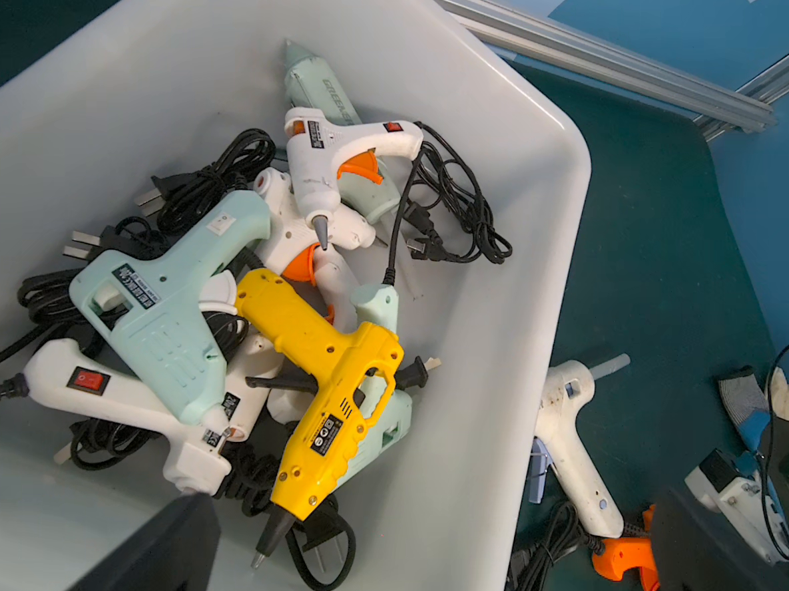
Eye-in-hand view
Direction check: does moving the black label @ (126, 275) to the yellow gun mean going left or right in the image? right
do the fingertips undershoot the black label when the gripper goes 30 cm forward? Return a boolean. False
